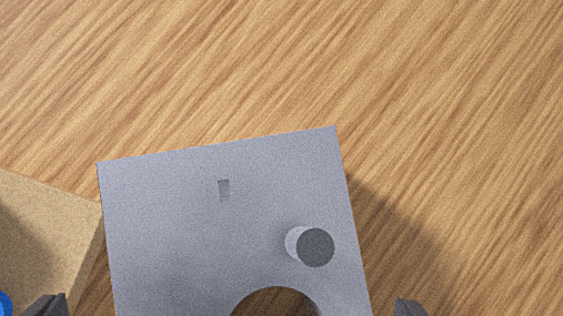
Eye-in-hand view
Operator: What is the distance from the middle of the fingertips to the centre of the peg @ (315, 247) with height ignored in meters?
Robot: 0.034 m
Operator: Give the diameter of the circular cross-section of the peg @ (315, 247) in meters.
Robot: 0.014 m
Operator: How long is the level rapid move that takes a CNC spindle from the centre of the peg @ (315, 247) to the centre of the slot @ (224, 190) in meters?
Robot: 0.040 m
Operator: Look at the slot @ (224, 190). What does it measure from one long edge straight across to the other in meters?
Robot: 0.005 m
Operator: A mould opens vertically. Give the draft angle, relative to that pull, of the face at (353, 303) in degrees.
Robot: 90 deg
